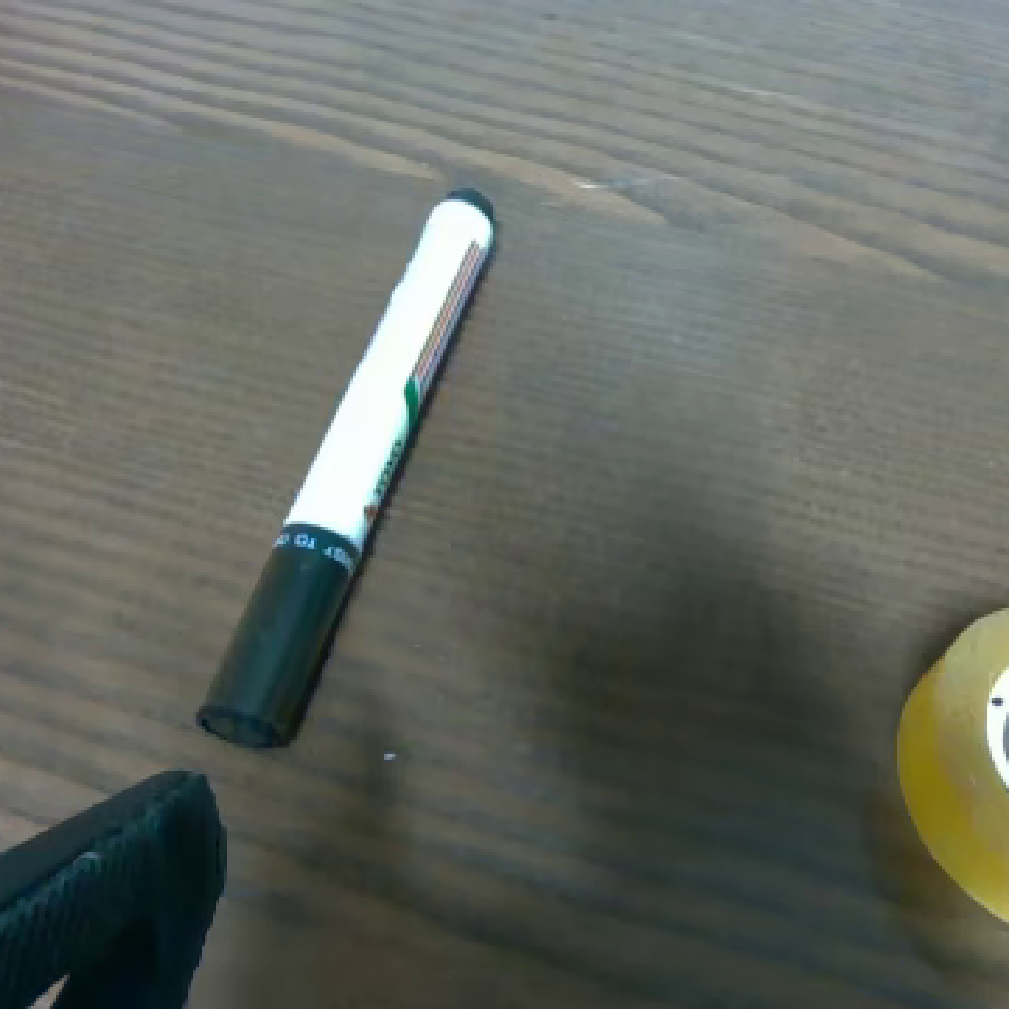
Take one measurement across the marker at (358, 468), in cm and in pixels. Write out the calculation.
Real span ~ 1.5 cm
Opposite edges: (320, 452), (389, 482)
Apparent span = sqrt((389 - 320)**2 + (482 - 452)**2) = 75 px
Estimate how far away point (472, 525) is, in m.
0.190
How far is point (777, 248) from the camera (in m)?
0.244
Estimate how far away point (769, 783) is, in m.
0.166
